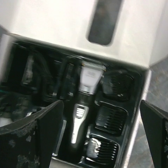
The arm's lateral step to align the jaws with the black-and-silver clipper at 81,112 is 3.7cm left.
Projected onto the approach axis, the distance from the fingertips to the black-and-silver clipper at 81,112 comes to 4.0cm.
